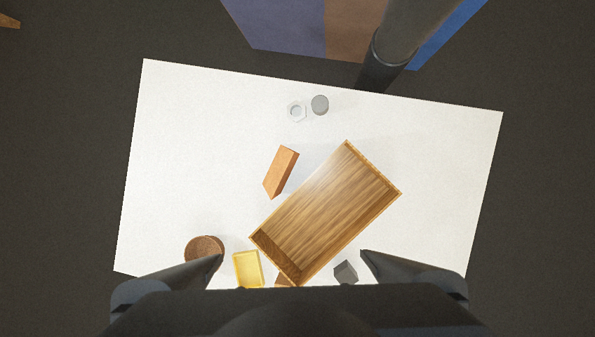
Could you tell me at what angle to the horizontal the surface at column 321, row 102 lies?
Roughly 0°
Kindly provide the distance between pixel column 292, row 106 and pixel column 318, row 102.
Roughly 6 centimetres
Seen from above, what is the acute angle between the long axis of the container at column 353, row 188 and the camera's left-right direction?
Roughly 45°
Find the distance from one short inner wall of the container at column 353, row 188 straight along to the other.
Roughly 25 centimetres
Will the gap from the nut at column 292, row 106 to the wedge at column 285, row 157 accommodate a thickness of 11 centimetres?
No
